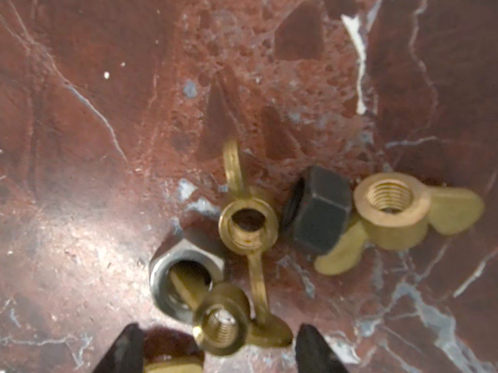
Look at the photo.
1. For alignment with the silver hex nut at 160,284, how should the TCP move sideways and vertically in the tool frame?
Left 1.8 cm; up 1.1 cm.
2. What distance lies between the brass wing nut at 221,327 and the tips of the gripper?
1.1 cm.
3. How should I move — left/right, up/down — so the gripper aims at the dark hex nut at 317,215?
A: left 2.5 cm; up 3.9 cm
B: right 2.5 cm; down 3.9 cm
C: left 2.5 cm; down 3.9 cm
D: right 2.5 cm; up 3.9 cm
D
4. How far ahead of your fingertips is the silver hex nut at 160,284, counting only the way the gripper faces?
0.8 cm.
